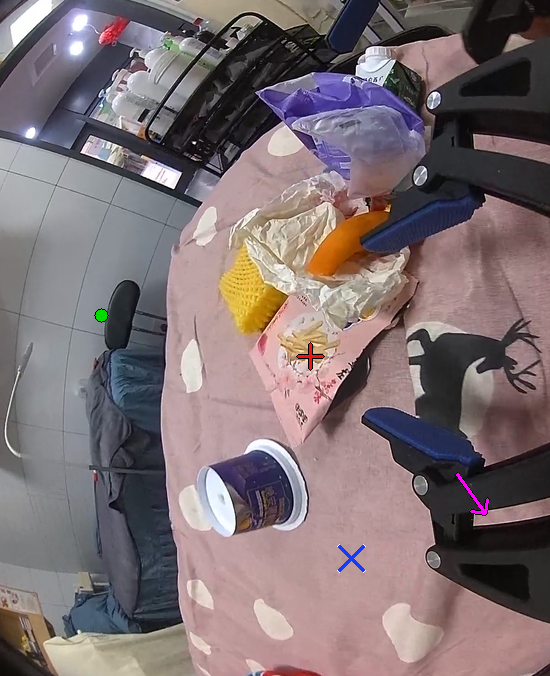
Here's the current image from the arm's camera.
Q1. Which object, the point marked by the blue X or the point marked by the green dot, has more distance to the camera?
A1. The point marked by the green dot.

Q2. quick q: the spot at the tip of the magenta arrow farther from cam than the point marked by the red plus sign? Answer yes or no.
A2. No.

